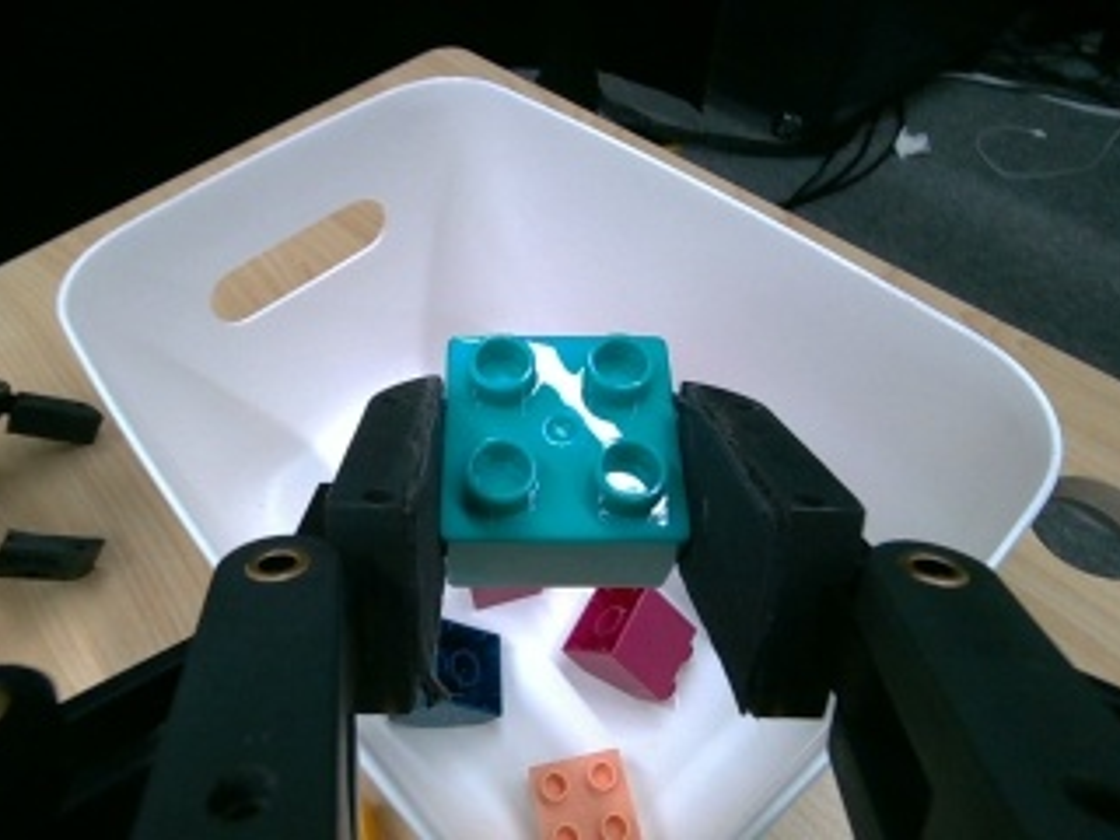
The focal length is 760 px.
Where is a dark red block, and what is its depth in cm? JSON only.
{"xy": [628, 642], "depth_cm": 27.1}
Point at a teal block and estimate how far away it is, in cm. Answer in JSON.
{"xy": [561, 460], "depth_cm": 10.3}
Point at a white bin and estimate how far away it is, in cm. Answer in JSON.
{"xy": [880, 376], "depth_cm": 22.6}
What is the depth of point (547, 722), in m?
0.287
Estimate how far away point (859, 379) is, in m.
0.233
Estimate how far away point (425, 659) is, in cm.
8.4
